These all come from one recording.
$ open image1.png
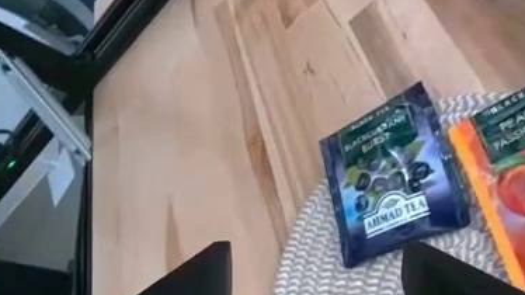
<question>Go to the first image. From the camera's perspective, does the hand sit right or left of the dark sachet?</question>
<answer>Left</answer>
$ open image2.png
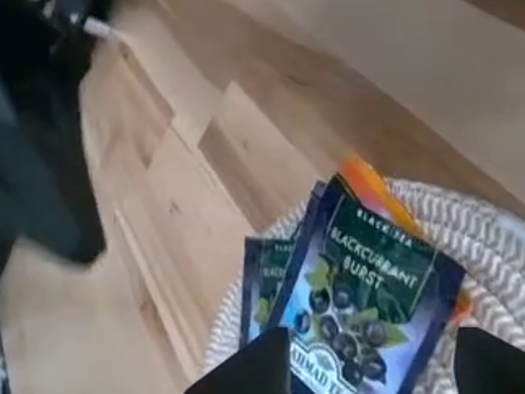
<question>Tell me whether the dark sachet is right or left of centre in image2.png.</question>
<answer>Right</answer>
